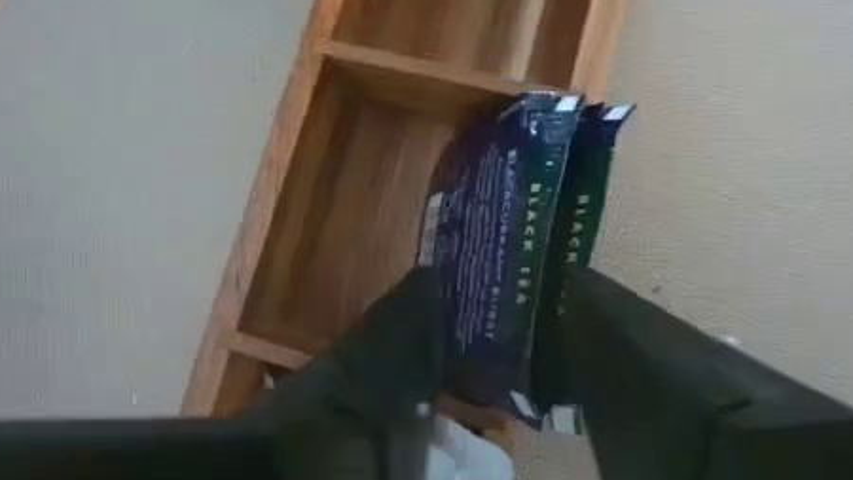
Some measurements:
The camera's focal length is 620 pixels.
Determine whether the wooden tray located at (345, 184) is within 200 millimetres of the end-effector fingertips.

Yes.

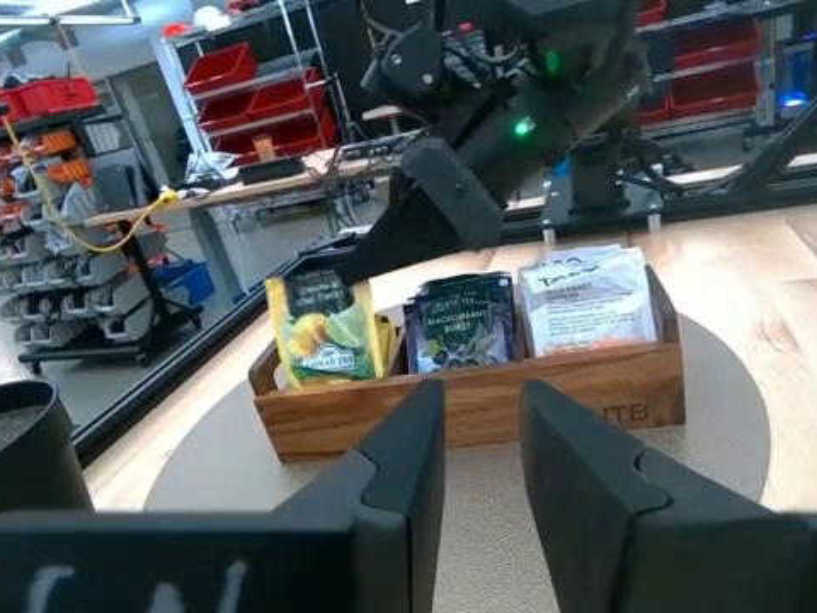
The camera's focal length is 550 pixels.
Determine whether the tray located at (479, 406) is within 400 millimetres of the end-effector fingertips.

Yes.

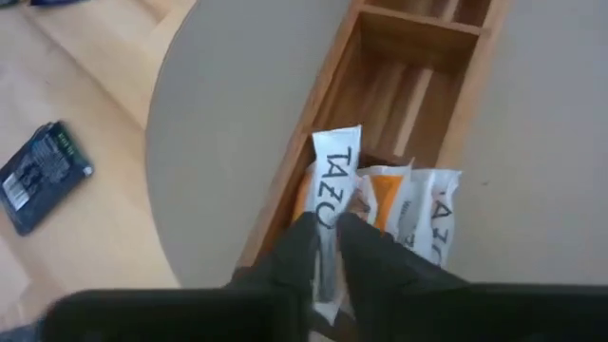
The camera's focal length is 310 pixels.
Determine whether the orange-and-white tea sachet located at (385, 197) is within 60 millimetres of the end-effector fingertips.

Yes.

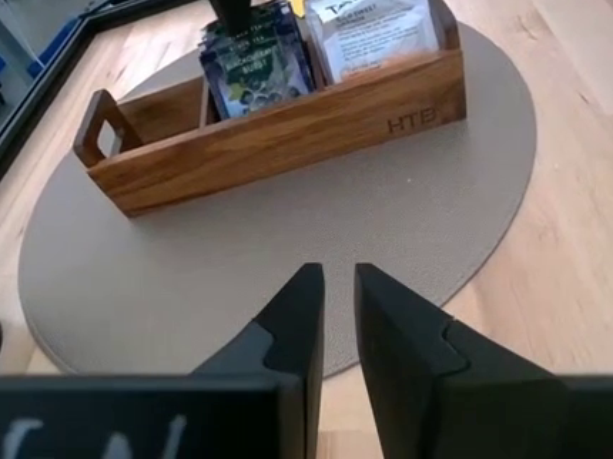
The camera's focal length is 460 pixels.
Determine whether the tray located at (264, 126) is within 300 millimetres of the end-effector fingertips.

Yes.

